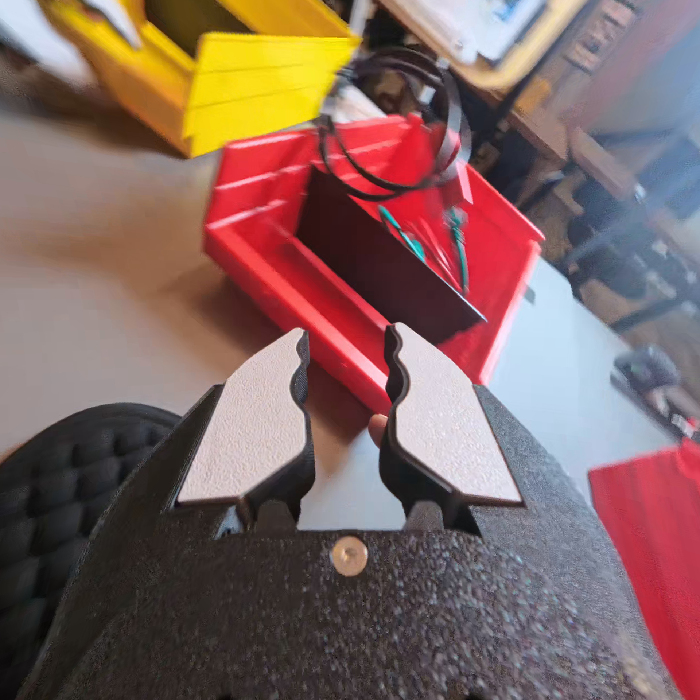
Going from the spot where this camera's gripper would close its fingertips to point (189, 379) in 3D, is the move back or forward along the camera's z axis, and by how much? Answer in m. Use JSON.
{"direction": "forward", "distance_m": 0.059}

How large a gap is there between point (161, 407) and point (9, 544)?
0.268 feet

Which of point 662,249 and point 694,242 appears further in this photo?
point 662,249

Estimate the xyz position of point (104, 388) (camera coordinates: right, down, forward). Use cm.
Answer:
(-15.0, 2.3, 18.0)

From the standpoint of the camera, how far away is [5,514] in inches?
4.99

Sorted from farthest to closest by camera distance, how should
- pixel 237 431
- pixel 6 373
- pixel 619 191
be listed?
pixel 619 191 → pixel 6 373 → pixel 237 431

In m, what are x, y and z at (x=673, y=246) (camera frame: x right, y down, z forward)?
(1.433, -0.460, 1.302)

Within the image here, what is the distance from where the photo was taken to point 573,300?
22.32 inches

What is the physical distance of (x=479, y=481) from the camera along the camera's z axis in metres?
0.065

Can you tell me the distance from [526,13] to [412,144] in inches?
8.26

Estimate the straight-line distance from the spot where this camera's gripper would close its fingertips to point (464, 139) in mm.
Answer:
205

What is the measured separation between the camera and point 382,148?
0.322 metres

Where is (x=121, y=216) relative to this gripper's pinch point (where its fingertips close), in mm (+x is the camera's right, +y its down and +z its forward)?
(-183, -99, 93)

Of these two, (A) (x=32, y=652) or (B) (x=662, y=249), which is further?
(B) (x=662, y=249)

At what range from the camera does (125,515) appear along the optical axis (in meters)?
0.059

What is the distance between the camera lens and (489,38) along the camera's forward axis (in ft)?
1.194

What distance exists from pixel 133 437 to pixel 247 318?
117 mm

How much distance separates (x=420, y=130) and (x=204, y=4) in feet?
0.867

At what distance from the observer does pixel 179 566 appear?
0.048m

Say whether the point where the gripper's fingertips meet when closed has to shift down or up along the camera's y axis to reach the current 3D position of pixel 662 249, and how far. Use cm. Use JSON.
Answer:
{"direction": "up", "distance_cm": 58.1}

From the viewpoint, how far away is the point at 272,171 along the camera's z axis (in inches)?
8.56

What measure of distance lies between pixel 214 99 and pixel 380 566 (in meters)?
0.351

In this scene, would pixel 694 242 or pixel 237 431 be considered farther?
pixel 694 242

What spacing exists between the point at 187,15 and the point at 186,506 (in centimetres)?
50.8

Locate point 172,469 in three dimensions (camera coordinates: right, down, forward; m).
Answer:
(-0.041, 0.028, 0.068)

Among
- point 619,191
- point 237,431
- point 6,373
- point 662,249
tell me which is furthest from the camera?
point 662,249

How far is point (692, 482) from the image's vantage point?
0.273 metres
